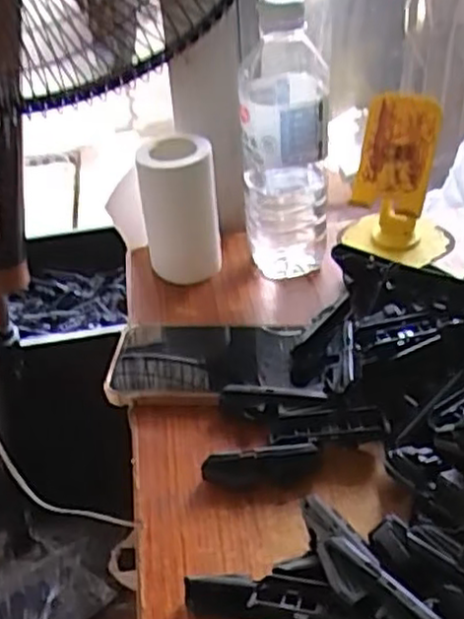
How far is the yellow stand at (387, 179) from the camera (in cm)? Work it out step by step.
Edges: (425, 95), (390, 261)
True size ≈ 14.2 cm
Size in pixels = √((425 - 390)² + (261 - 95)²) = 170 px
Focal length ≈ 730 px
Depth = focal length × true size / size in pixels = 730 × 14.2 / 170 = 61.0 cm
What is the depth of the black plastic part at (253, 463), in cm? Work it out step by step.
Edges: (201, 473), (320, 458)
True size ≈ 7.3 cm
Size in pixels = √((320 - 201)² + (473 - 458)²) = 120 px
Depth = focal length × true size / size in pixels = 730 × 7.3 / 120 = 44.4 cm
